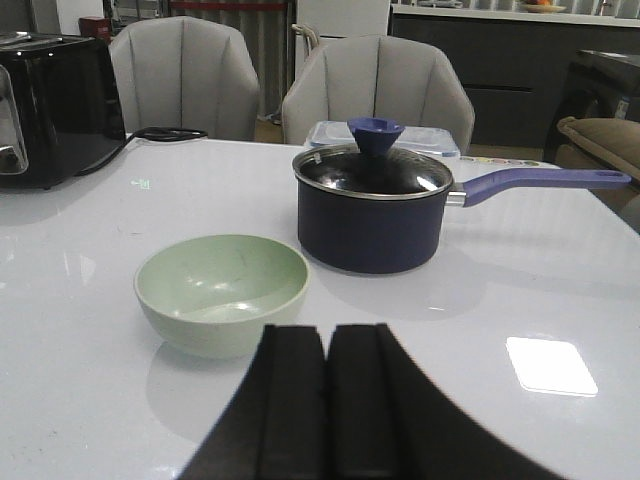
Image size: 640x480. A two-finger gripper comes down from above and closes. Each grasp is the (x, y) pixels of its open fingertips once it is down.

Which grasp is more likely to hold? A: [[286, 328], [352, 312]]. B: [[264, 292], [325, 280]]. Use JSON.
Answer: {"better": "B", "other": "finger_hits_object"}

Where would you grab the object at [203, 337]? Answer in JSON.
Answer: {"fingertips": [[276, 322], [313, 331]]}

